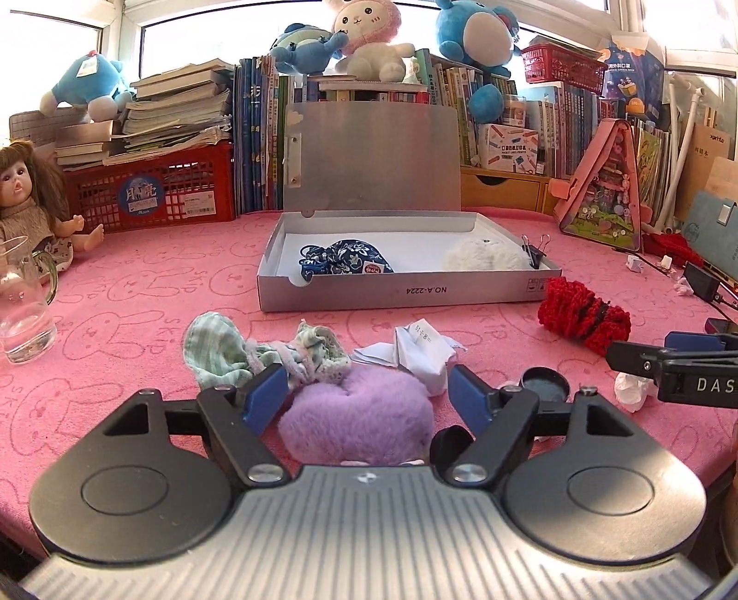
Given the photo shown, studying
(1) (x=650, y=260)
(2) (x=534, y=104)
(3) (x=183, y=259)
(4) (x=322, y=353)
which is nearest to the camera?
(4) (x=322, y=353)

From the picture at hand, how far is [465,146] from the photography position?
65.7 centimetres

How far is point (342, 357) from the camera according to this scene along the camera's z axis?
0.20 metres

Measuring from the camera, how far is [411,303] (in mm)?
304

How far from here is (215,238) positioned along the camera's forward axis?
1.574ft

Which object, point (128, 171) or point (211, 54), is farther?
point (211, 54)

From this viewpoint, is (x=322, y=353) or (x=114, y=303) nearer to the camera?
(x=322, y=353)

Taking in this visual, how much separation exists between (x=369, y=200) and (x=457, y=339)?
38.5 cm

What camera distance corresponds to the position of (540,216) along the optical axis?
2.095ft

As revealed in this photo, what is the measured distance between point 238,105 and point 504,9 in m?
0.66

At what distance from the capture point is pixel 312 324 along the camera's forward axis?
281 millimetres

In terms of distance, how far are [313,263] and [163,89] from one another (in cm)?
44.9

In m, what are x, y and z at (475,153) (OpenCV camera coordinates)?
(0.223, -0.289, 0.661)

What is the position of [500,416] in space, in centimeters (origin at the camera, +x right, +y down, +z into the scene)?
(3.5, 3.3, 8.3)

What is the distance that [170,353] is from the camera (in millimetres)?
233

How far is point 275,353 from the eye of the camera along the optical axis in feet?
0.60

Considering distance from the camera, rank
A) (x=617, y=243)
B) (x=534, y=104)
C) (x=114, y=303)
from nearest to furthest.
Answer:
1. (x=114, y=303)
2. (x=617, y=243)
3. (x=534, y=104)

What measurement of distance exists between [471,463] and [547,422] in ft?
0.13

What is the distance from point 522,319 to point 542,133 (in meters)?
0.53

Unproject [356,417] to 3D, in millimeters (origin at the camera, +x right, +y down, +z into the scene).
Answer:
(-5, 56, 145)

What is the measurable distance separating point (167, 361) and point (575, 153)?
33.50 inches

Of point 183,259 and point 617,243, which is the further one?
point 617,243

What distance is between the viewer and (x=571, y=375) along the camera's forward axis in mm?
227
